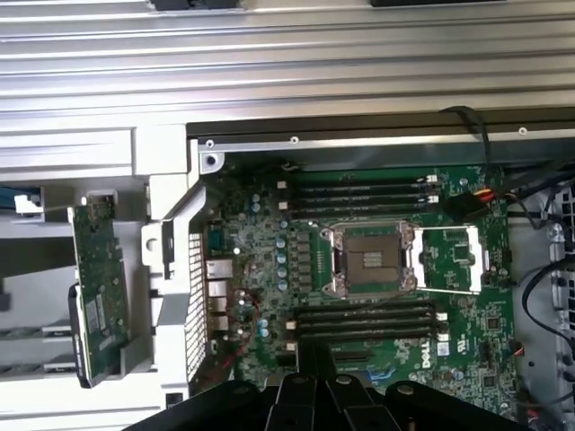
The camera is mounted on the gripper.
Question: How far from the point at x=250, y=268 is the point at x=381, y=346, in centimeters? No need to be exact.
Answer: 15 cm

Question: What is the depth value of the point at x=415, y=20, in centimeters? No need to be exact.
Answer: 39 cm

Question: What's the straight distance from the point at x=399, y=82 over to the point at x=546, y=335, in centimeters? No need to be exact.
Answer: 31 cm

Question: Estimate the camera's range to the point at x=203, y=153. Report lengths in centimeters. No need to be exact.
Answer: 21 cm

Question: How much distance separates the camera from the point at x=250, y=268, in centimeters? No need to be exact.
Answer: 35 cm

